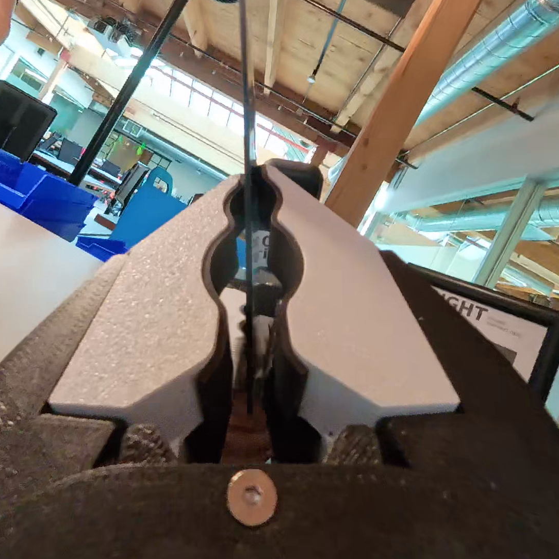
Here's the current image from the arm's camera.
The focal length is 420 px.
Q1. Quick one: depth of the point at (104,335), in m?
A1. 0.076

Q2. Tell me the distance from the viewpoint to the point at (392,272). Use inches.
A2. 3.6

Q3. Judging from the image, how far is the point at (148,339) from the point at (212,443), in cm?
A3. 18.9

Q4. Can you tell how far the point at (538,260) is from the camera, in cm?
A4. 395.8

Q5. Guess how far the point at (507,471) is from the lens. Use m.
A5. 0.063

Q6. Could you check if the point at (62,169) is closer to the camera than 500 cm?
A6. yes

